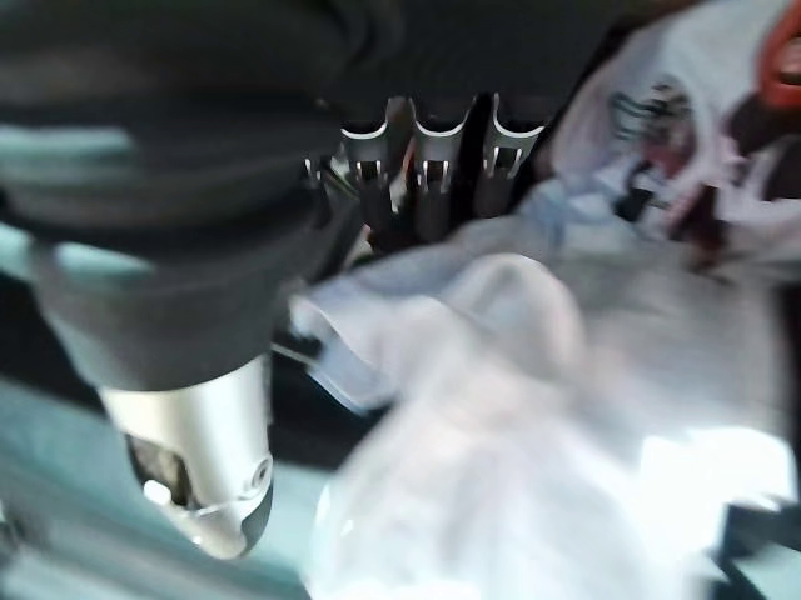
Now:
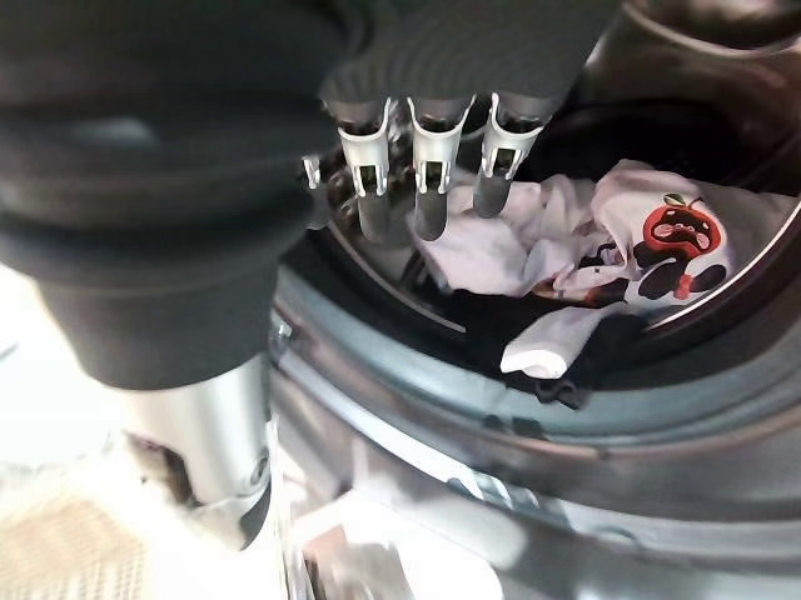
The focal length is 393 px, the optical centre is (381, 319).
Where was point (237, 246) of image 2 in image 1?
on the gripper
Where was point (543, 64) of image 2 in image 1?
on the gripper
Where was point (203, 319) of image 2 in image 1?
on the gripper
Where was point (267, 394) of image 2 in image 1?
on the gripper
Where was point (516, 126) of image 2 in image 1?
on the gripper
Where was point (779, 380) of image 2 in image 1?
out of view
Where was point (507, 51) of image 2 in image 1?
on the gripper
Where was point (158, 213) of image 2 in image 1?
on the gripper
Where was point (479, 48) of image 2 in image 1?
on the gripper
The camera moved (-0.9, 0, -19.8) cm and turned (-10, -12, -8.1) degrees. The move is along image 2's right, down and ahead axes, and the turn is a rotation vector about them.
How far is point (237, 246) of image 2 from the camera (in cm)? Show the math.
In image 1: it moves with the camera, so can't triangulate
Estimated depth ≈ 5.7 cm
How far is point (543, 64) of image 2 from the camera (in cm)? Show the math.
In image 1: it moves with the camera, so can't triangulate
Estimated depth ≈ 6.9 cm
